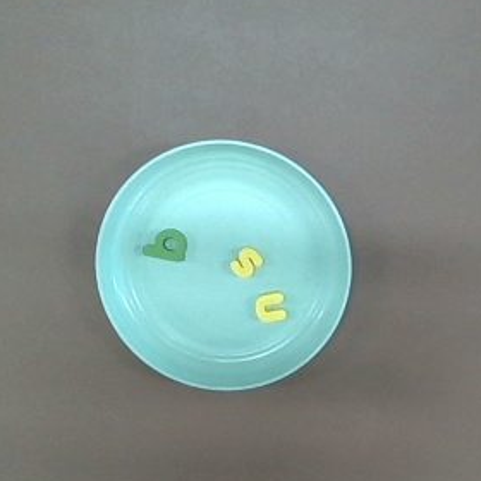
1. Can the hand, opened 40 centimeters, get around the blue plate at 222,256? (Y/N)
Y
